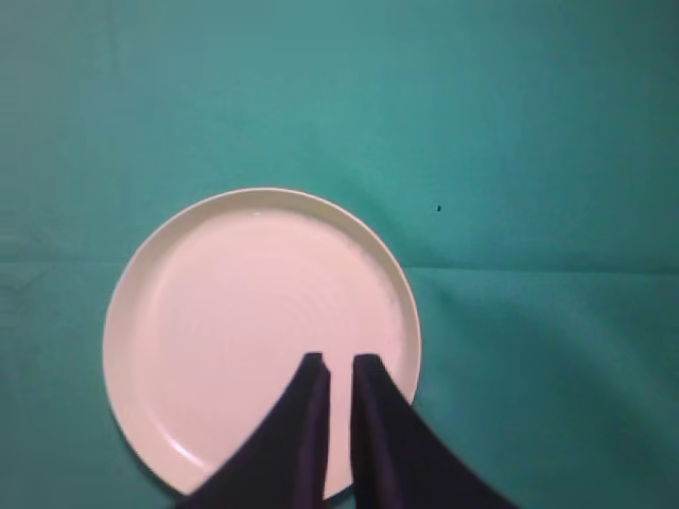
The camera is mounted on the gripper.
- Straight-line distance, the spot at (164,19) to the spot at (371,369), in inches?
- about 14.7 inches
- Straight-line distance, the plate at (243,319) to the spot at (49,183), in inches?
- about 6.9 inches
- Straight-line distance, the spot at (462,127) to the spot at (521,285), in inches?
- about 4.5 inches
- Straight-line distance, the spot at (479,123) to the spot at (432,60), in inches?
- about 2.2 inches
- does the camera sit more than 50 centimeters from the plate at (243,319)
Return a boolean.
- false
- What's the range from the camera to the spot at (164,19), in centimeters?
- about 39.3 centimeters
